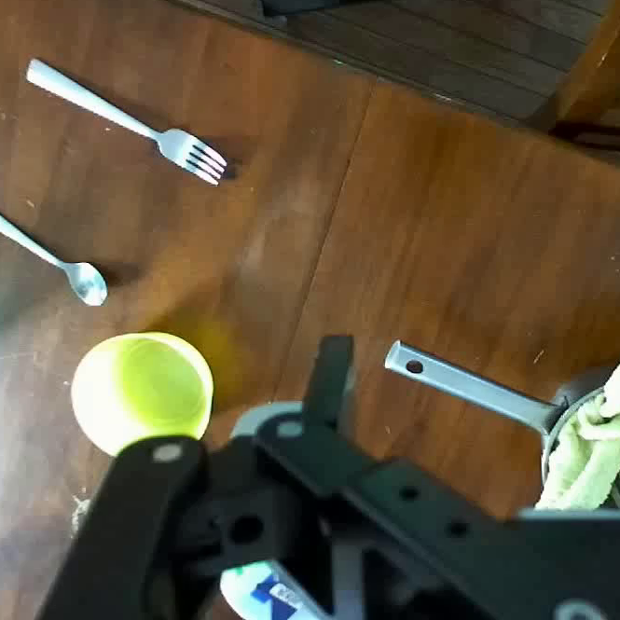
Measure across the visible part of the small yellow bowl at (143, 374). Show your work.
Actual size ≈ 12.3 cm
Edges: (73, 404), (211, 375)
Apparent size = √((211 - 73)² + (404 - 375)²) = 141 px
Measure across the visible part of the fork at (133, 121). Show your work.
Actual size ≈ 18.5 cm
Edges: (30, 63), (223, 172)
Apparent size = √((223 - 30)² + (172 - 63)²) = 222 px
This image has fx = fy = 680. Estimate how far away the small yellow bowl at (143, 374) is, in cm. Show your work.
Distance from the camera = focal length × actual size / apparent size = 680 × 12.3 / 141 = 59.3 cm
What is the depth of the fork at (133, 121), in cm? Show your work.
Distance from the camera = focal length × actual size / apparent size = 680 × 18.5 / 222 = 56.7 cm
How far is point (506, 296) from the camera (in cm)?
61.0
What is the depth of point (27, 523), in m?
0.685
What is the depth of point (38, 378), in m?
0.649
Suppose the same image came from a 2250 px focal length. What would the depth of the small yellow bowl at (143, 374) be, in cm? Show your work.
Distance from the camera = focal length × actual size / apparent size = 2250 × 12.3 / 141 = 196.3 cm
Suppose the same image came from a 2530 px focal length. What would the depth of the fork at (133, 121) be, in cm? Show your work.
Distance from the camera = focal length × actual size / apparent size = 2530 × 18.5 / 222 = 210.8 cm
